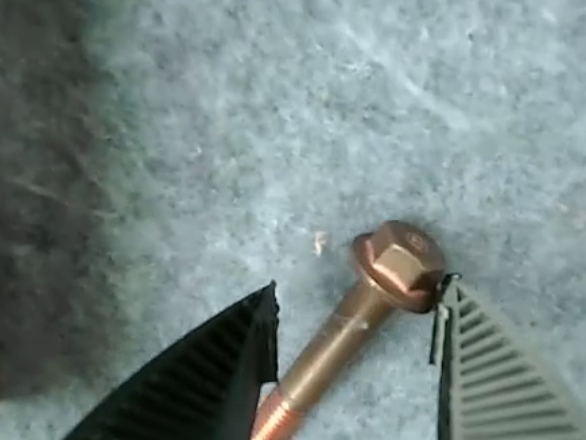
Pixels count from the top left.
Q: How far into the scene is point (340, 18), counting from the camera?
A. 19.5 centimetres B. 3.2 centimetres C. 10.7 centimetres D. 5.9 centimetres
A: C
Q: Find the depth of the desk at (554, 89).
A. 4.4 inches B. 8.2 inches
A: A
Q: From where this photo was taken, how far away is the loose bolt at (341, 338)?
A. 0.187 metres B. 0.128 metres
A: B
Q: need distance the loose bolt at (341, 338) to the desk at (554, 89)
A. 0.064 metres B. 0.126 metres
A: A
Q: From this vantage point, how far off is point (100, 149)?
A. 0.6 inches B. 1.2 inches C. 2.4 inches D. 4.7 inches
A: D
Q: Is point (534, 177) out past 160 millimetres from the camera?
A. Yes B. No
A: B
